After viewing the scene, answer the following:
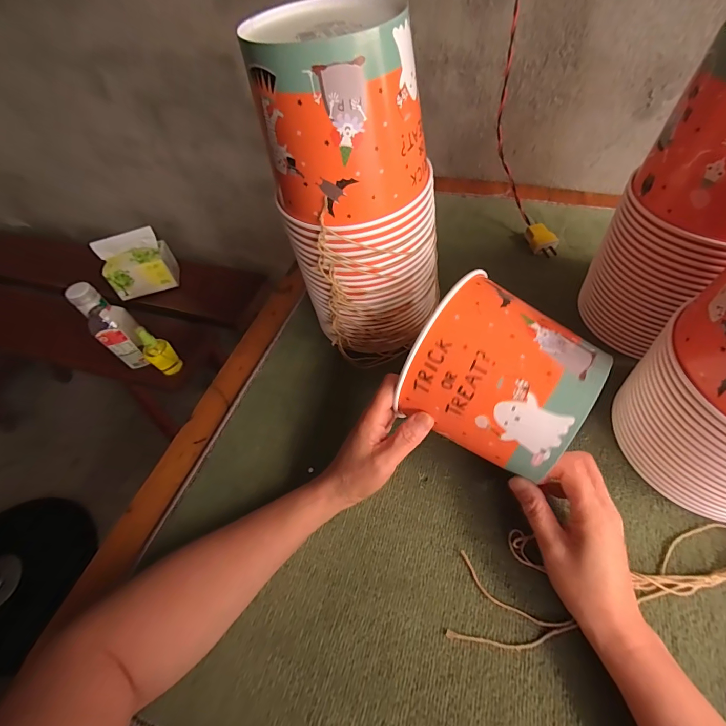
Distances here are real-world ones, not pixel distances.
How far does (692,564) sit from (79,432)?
1559 millimetres

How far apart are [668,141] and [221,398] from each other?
540mm

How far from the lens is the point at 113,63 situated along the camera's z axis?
809mm

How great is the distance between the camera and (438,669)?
0.31 meters

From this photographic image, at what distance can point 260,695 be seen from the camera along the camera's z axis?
32.2 centimetres

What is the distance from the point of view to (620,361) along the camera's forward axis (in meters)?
0.42

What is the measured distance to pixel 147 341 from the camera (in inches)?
28.56

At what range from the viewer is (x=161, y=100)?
2.780ft

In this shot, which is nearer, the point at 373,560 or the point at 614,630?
the point at 614,630

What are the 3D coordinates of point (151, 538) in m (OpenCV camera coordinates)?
(-0.207, 0.172, 0.407)

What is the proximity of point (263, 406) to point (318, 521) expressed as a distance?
0.17m

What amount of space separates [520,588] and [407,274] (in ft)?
1.01

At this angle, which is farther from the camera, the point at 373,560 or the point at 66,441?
the point at 66,441

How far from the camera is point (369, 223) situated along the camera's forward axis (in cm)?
33.7

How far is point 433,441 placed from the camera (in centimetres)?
41.0

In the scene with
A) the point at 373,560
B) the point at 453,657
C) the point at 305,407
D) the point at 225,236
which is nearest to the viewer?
the point at 453,657

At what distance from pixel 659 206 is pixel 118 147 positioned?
116.7 centimetres

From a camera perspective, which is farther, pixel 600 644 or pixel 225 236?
pixel 225 236

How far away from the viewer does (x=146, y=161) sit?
3.195 feet

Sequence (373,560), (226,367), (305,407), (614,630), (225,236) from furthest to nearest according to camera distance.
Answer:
(225,236), (226,367), (305,407), (373,560), (614,630)

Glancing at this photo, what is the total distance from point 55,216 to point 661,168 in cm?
157.9

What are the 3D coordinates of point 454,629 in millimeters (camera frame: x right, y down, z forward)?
(77, 216, 321)

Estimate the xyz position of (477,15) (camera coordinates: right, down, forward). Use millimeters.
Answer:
(170, -512, 509)
